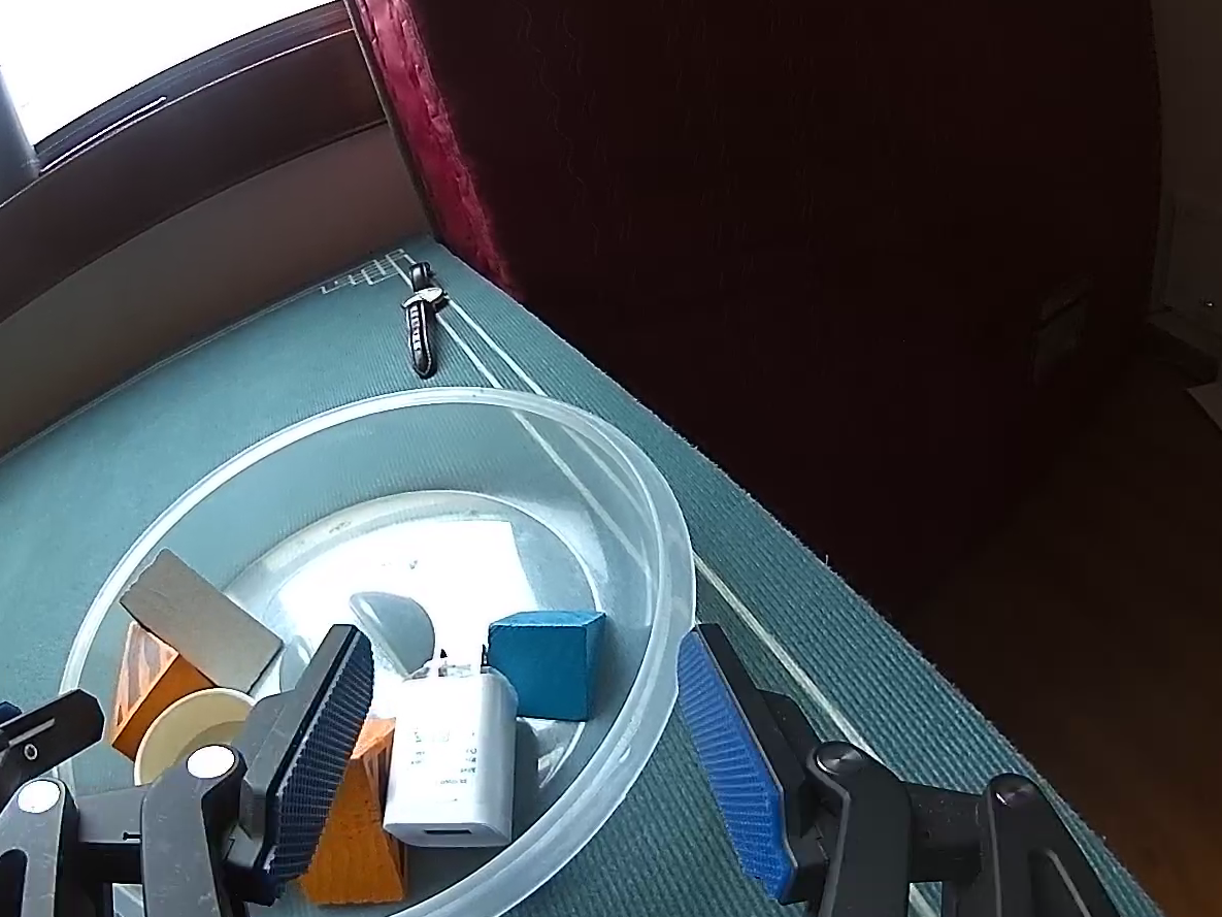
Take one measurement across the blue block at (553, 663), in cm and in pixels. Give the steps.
Physical span ≈ 3.1 cm
Opposite edges: (488, 659), (596, 666)
Apparent span = √((596 − 488)² + (666 − 659)²) = 108 px
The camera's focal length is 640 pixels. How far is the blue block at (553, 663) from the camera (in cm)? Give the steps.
Distance from the camera = focal length × physical span / apparent span = 640 × 3.1 / 108 = 18.4 cm
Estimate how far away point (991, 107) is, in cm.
51.4
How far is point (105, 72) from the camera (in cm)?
53.6
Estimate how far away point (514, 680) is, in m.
0.175
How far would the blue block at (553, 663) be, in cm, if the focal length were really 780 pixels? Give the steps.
Distance from the camera = focal length × physical span / apparent span = 780 × 3.1 / 108 = 22.4 cm
